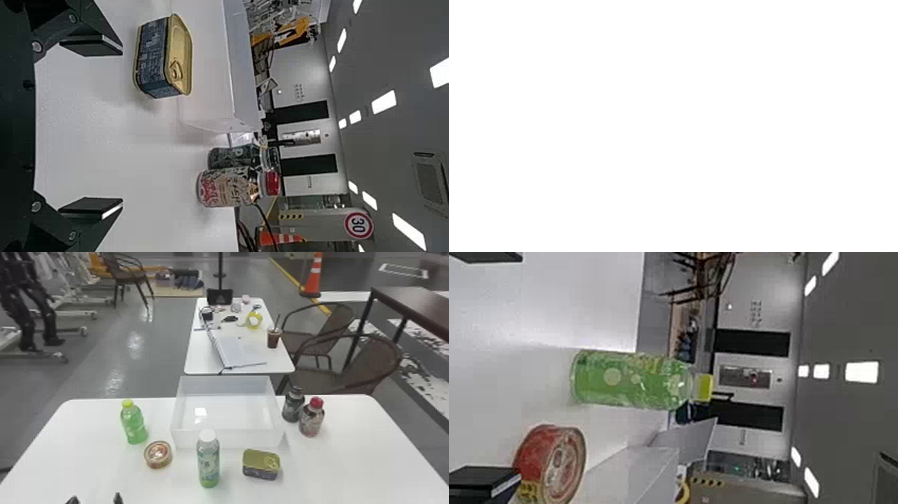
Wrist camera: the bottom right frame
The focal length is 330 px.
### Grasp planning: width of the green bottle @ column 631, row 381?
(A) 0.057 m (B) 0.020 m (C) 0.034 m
A

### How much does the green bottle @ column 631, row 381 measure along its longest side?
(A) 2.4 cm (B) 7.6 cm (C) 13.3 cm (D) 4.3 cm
C

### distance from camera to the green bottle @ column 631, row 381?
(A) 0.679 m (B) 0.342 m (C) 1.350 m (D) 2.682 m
B

